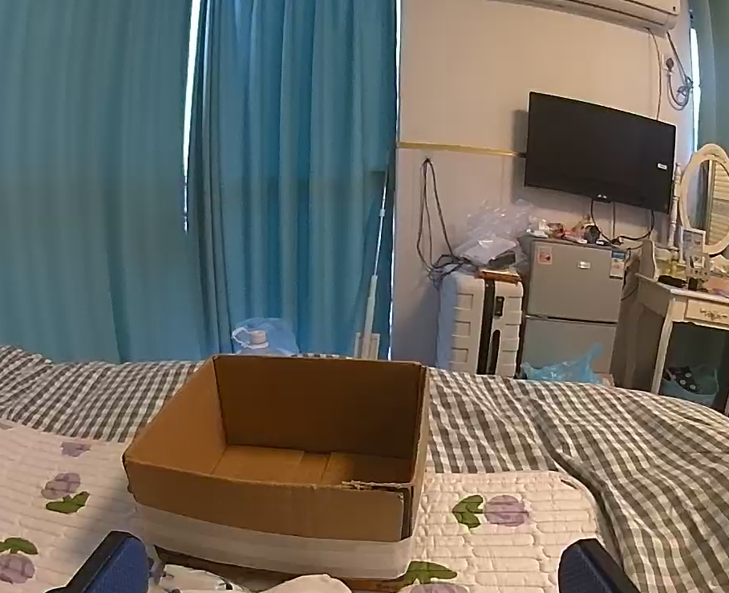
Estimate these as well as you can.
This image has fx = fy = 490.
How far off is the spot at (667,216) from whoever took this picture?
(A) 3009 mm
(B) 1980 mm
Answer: B
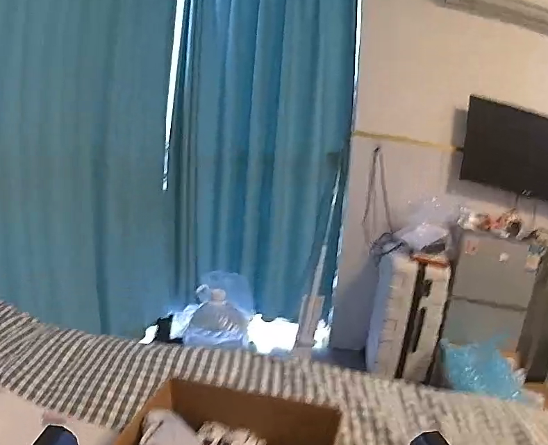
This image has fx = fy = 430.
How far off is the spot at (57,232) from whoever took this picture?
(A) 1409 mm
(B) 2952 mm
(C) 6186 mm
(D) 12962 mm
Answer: A
